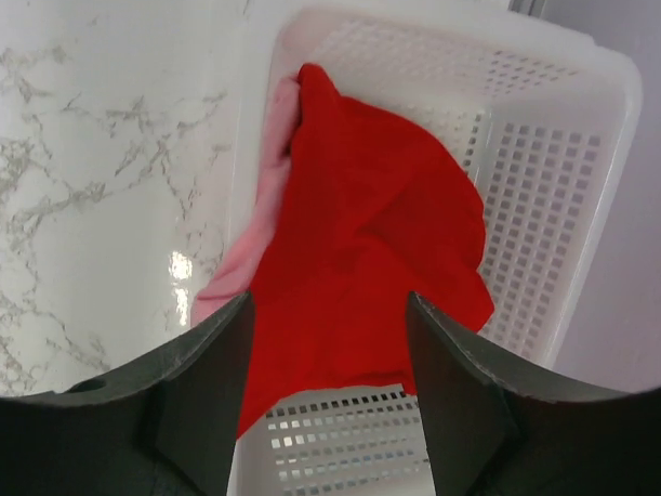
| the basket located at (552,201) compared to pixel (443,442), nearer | pixel (443,442) |
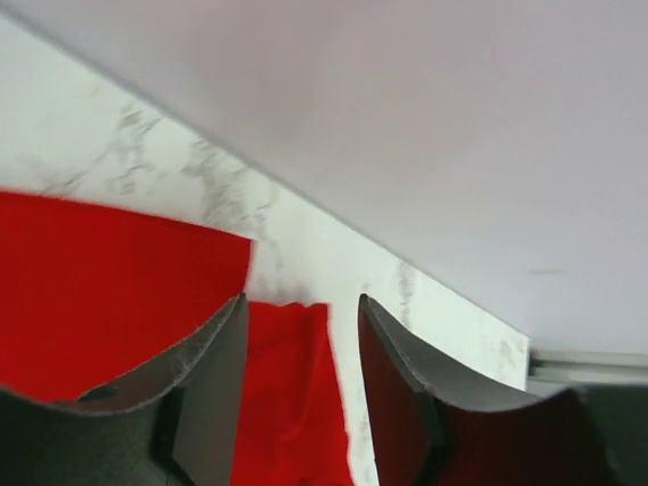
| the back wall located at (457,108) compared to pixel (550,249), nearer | back wall located at (457,108) |
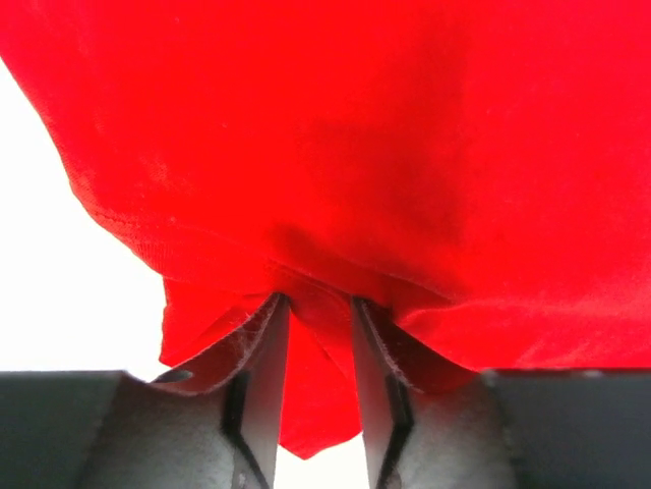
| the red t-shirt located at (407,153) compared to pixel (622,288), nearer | red t-shirt located at (407,153) |
